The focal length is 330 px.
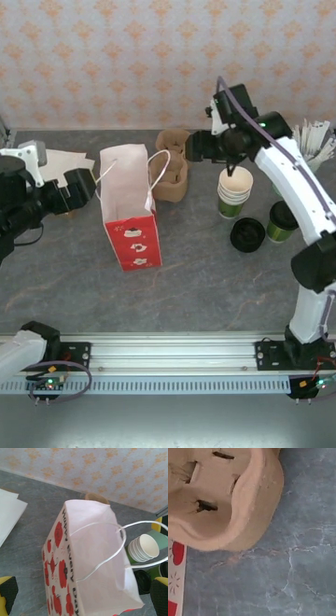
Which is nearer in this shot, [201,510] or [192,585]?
[201,510]

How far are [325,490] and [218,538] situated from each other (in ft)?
0.495

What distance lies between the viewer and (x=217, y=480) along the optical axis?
0.291 m

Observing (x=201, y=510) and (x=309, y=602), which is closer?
(x=201, y=510)

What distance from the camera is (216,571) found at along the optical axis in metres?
0.372

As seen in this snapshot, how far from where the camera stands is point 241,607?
36.3 centimetres

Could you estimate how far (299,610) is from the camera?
1.148 feet

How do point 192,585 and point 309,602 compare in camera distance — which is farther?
point 192,585

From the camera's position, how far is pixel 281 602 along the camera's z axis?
1.164ft

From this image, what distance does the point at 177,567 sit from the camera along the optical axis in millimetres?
366

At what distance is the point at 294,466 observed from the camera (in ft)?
1.177

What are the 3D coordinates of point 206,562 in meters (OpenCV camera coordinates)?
(-0.051, 0.034, 0.375)

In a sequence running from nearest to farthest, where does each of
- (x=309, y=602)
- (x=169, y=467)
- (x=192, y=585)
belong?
1. (x=169, y=467)
2. (x=309, y=602)
3. (x=192, y=585)

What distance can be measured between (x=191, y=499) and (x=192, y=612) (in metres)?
0.142

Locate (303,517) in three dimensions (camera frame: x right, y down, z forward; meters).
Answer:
(0.052, -0.016, 0.354)

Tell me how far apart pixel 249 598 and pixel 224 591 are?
2.8cm

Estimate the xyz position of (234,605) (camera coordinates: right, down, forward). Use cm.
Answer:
(-2.0, 7.8, 36.6)

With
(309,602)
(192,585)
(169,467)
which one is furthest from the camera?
(192,585)

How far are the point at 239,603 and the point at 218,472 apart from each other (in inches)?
5.88

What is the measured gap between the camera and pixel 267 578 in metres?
0.359

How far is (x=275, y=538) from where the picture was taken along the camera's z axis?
359mm

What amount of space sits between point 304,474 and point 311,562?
0.300ft

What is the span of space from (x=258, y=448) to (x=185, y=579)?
19.9 centimetres
